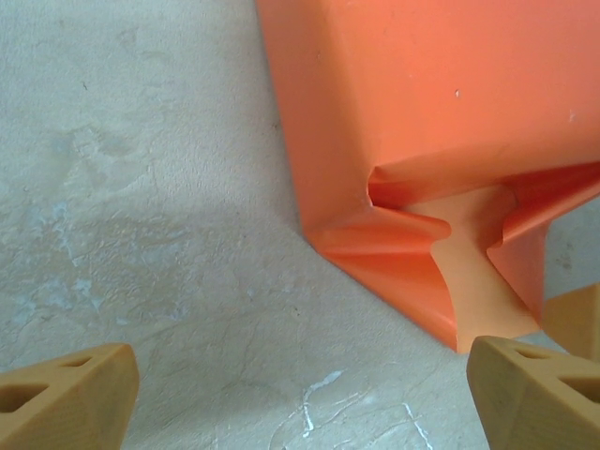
Prompt: What move in the plane at right angles to the fingers makes the tool tip face the orange paper located at 441,121 head-on in centimetres?
Response: right 4.3, then up 5.1

Prompt: How much farther forward along the gripper's pointing direction is the orange paper located at 441,121 than the fingertips in centimetres? Digits only.
Response: 4.5

